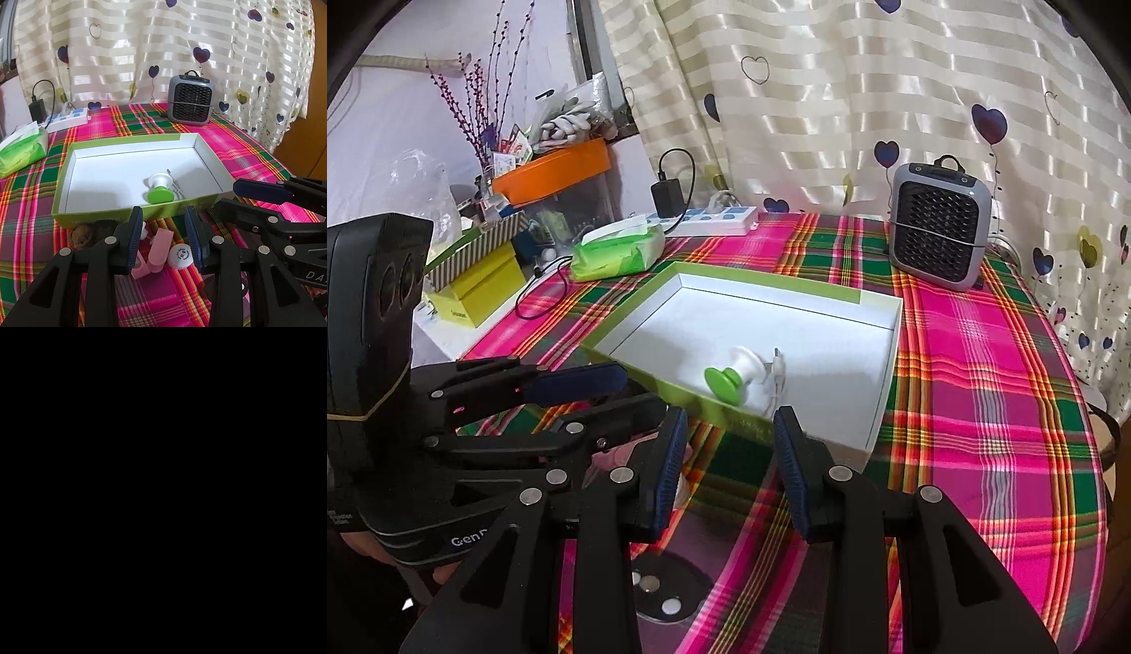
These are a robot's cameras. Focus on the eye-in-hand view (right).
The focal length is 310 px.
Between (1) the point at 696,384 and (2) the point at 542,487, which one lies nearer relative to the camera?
(2) the point at 542,487

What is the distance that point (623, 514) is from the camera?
0.067m

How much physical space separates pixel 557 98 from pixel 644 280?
0.460m

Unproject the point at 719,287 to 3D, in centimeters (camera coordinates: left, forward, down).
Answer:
(0.9, 32.8, -5.3)

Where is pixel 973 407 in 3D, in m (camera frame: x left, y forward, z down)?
(-0.187, 0.176, 0.053)

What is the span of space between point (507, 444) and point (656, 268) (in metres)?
0.362

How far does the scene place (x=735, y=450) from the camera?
194mm

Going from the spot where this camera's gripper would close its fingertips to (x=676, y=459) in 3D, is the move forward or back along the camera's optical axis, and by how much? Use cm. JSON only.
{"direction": "back", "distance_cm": 3.6}

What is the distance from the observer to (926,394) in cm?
19.7

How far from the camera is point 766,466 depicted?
181mm

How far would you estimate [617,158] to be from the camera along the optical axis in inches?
22.78

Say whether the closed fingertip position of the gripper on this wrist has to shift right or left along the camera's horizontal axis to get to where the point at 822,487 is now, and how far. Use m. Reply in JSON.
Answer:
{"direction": "right", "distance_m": 0.024}

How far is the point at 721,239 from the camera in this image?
462 mm

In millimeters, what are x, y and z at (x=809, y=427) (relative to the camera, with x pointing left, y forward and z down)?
(-55, 198, 61)

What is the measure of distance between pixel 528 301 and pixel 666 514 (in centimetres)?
48.0

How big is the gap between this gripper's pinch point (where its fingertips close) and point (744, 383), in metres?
0.083

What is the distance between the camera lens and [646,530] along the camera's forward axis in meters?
0.065

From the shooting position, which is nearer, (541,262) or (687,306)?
(687,306)

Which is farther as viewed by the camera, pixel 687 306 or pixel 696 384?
pixel 687 306

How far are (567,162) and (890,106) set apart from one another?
0.554 meters

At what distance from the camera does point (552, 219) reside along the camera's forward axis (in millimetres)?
515

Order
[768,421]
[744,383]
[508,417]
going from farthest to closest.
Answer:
[508,417], [744,383], [768,421]

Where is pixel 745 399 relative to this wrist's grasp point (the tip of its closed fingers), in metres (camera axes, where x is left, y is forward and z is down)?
(-0.012, 0.093, 0.008)

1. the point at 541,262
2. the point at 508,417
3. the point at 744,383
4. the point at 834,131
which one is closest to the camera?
the point at 744,383

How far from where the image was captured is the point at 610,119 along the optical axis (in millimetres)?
500

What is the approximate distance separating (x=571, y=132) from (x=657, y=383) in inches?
20.56

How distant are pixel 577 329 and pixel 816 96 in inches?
18.98
